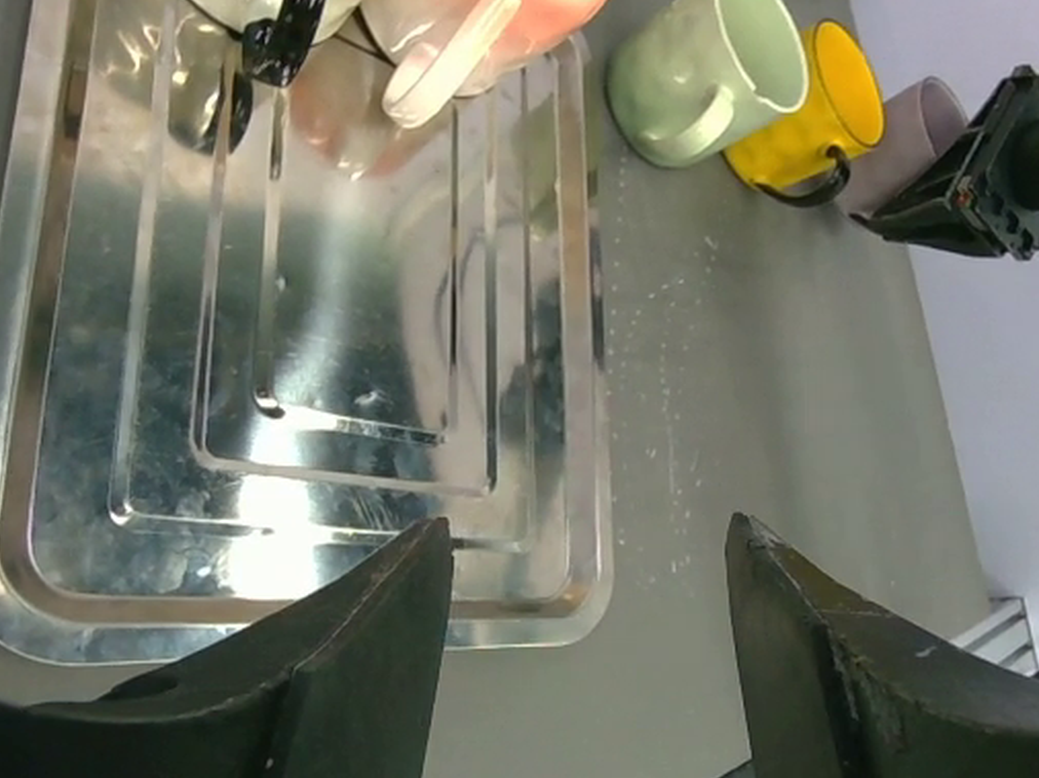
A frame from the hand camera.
Input: Spin the picture half a turn in its own plane. Which side of the handle @ x=432, y=74 is the mug @ x=715, y=68 on then, left or right?
Output: left
Input: A box must be placed so both the mug @ x=715, y=68 and the handle @ x=432, y=74 are to its right in the image. Which one should it sit just beside, the handle @ x=432, y=74 or the mug @ x=715, y=68?
Output: the handle
